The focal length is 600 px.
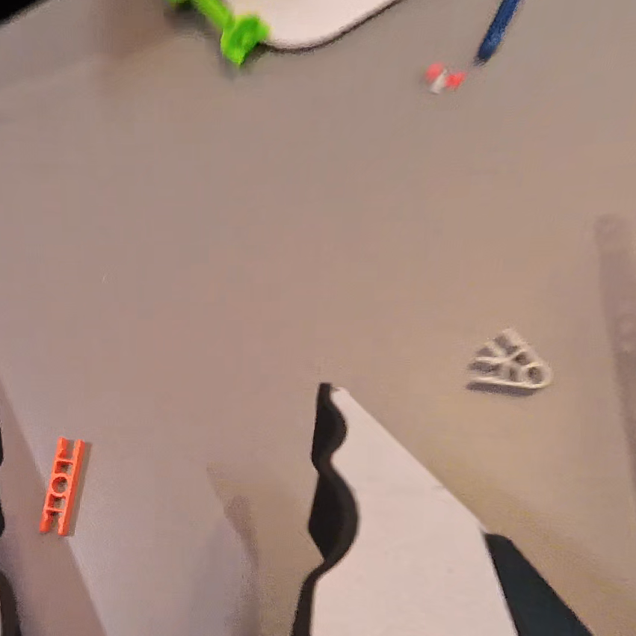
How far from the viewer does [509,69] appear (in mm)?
297

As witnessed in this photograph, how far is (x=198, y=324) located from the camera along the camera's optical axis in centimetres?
24.3

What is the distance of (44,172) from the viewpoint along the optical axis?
10.56 inches

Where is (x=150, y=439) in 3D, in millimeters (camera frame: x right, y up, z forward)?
(-65, -47, 222)

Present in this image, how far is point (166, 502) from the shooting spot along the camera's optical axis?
21.2 centimetres

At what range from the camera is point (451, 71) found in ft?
0.972

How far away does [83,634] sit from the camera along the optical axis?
18.9 centimetres

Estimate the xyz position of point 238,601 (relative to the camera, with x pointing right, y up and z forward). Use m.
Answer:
(-0.028, -0.101, 0.199)

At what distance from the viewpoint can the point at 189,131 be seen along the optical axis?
0.280m

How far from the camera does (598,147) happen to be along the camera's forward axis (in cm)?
28.3

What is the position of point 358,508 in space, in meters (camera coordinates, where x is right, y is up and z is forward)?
(0.006, -0.030, 0.094)

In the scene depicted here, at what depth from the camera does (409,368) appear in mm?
241
